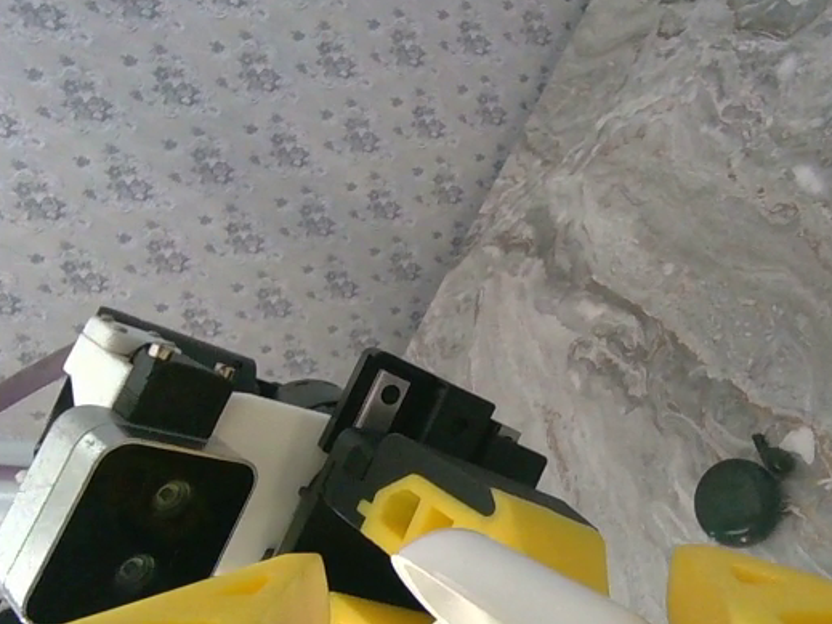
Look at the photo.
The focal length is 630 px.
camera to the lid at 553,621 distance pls 3 in
